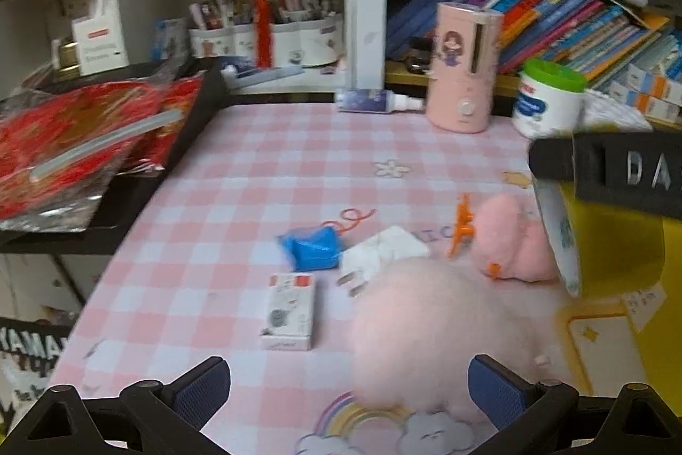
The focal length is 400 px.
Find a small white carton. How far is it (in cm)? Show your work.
Position in the image: (290, 311)
Opposite edges: (267, 308), (314, 312)
Apparent size = sqrt((314 - 267)^2 + (312 - 308)^2) = 47 px
True size ≈ 3.1 cm
Distance = focal length * true size / apparent size = 400 * 3.1 / 47 = 26.4 cm
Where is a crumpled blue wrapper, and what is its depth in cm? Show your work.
Position in the image: (311, 245)
Opposite edges: (285, 254), (342, 245)
Apparent size = sqrt((342 - 285)^2 + (254 - 245)^2) = 58 px
True size ≈ 4.2 cm
Distance = focal length * true size / apparent size = 400 * 4.2 / 58 = 29.0 cm
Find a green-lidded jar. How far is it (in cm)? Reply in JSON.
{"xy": [550, 101], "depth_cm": 43.5}
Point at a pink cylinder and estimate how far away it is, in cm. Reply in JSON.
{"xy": [464, 67], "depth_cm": 42.3}
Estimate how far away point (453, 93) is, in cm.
45.4
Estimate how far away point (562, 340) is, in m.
0.26
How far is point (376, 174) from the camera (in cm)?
40.4
